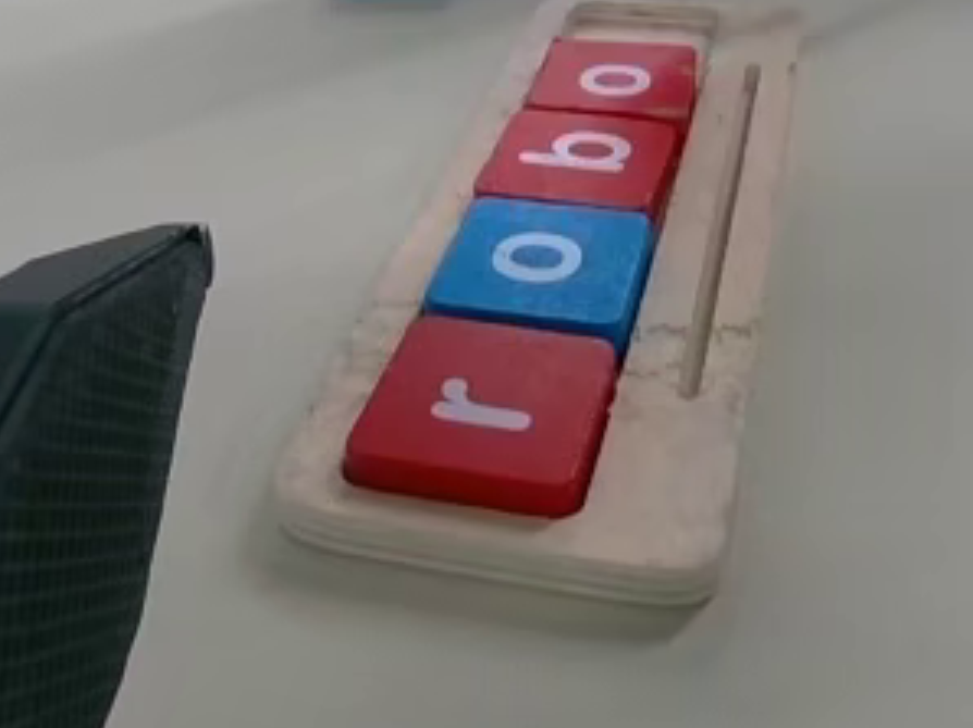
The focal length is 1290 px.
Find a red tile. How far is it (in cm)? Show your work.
Location: (484, 412)
Endpoints: (374, 398), (603, 433)
Apparent span = √((603 - 374)² + (433 - 398)²) = 232 px
Actual span ≈ 3.0 cm
Depth = focal length · actual span / apparent span = 1290 · 3.0 / 232 = 16.7 cm
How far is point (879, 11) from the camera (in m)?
0.29
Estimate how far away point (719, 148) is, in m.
0.23
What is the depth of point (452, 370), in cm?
17.1
